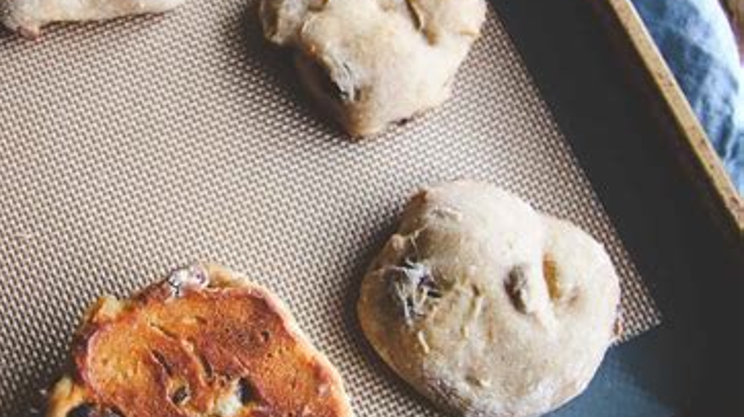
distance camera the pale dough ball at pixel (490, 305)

21.0in

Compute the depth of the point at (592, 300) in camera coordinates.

21.3in

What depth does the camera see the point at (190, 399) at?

20.4in

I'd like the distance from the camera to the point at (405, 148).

22.1in

